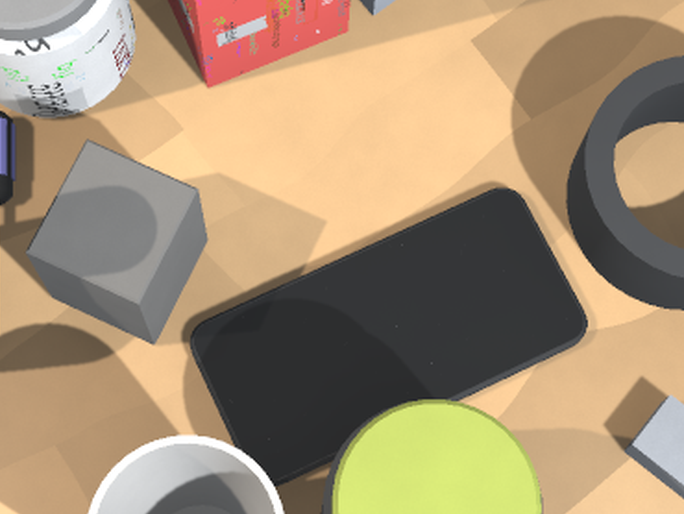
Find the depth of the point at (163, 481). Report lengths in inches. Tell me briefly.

The point at (163, 481) appears at a camera distance of 24.1 inches.

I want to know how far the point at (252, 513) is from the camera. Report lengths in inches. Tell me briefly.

Seen from the camera, the point at (252, 513) lies at a depth of 24.5 inches.

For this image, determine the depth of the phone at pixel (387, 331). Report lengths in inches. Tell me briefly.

The distance between the lens and the phone at pixel (387, 331) is 26.7 inches.

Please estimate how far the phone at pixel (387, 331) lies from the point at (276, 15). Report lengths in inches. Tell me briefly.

Straight-line distance, the phone at pixel (387, 331) to the point at (276, 15): 5.7 inches.

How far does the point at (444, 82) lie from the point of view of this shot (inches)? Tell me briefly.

From the lens, the point at (444, 82) is about 28.3 inches away.

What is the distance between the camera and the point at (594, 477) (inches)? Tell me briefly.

Measured from the camera, the point at (594, 477) is 26.4 inches away.

